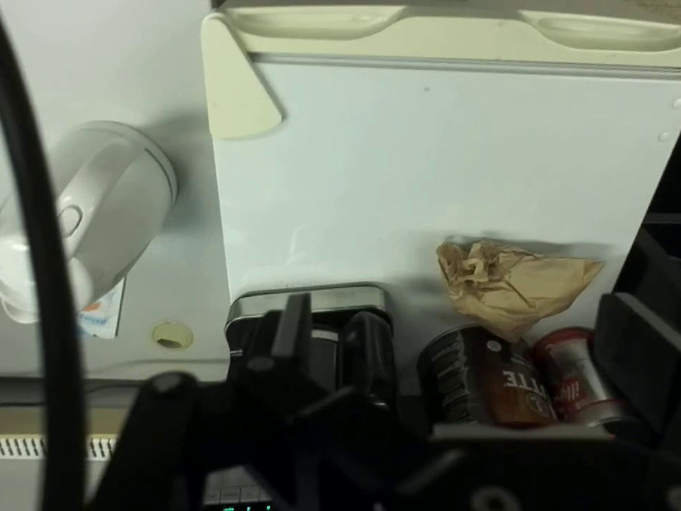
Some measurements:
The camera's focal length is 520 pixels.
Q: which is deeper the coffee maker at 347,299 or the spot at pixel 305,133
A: the coffee maker at 347,299
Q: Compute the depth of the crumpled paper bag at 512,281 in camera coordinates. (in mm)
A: 537 mm
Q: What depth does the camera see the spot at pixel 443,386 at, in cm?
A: 61.2 cm
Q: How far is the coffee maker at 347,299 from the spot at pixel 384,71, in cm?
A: 25.1 cm
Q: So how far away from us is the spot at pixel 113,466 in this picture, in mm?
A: 88 mm
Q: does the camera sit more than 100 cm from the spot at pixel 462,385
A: no
